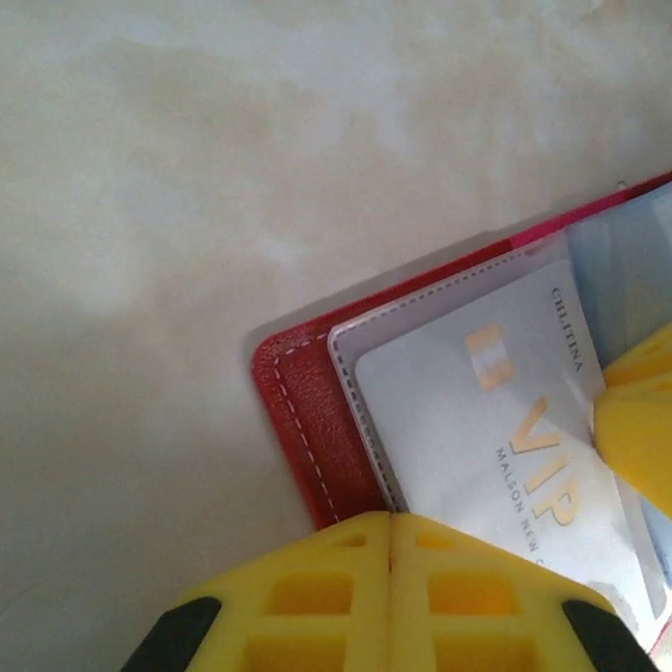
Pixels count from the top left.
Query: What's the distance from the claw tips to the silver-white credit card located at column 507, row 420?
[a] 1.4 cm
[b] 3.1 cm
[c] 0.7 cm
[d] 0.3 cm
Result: [b]
